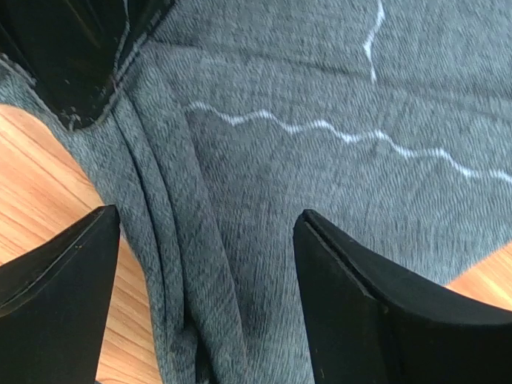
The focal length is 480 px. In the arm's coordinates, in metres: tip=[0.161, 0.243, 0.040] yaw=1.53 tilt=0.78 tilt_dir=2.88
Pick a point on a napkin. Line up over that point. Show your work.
Napkin: at (406, 45)
Spot straight below the gripper: (197, 212)
Error right in the image ≈ 0.083 m
Error up in the image ≈ 0.057 m
Image right, in the arm's axes = (cos(yaw), sin(yaw)) = (cos(1.53), sin(1.53)) = (0.041, 0.999)
Image up, in the arm's axes = (-sin(yaw), cos(yaw)) = (-0.999, 0.041)
Move = error right · image right + error up · image up = 0.083 · (0.041, 0.999) + 0.057 · (-0.999, 0.041) = (-0.054, 0.085) m
New position = tip + move = (0.161, 0.243) + (-0.054, 0.085) = (0.107, 0.328) m
Distance to move = √((-0.054)² + 0.085²) = 0.101 m
Already lined up (within 0.02 m)? 0.101 ≥ 0.02, so no
